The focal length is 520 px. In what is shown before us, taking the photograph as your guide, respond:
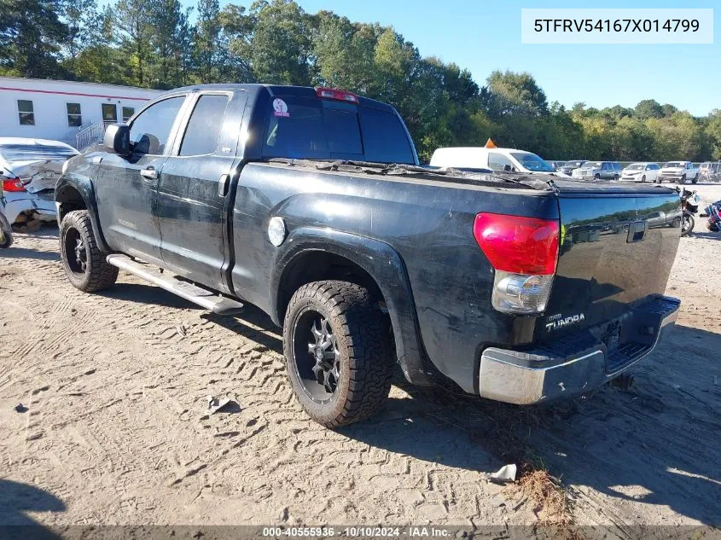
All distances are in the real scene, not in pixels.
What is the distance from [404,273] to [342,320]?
50 cm

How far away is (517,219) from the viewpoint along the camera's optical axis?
2.31 m

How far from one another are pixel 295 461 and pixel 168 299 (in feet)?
11.0

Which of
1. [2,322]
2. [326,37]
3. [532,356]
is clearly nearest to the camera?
[532,356]

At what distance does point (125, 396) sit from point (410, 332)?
6.98ft

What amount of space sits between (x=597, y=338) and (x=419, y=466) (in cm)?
120

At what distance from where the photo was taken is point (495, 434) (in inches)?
128

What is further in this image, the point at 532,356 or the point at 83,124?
the point at 83,124

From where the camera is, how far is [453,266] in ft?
8.11

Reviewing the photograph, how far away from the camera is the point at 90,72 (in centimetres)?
4762

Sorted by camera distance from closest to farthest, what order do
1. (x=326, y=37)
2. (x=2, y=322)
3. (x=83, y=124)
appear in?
(x=2, y=322), (x=83, y=124), (x=326, y=37)

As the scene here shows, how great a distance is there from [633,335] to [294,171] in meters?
2.30

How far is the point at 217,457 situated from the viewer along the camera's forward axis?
2941 mm

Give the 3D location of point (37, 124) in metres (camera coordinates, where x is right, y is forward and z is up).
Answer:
(-15.04, 24.36, 6.75)

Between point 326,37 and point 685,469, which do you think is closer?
point 685,469

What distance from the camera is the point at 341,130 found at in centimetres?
443

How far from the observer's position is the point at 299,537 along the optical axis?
2404 mm

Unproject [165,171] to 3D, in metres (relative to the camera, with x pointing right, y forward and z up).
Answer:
(-1.59, 4.27, 0.80)

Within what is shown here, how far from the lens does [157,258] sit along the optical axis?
15.1 feet

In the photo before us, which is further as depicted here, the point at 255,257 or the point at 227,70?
the point at 227,70

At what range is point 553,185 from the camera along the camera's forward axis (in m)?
2.66

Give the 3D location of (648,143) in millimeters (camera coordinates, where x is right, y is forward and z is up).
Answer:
(37773, 68812, 16589)

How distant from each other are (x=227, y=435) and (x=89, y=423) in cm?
87
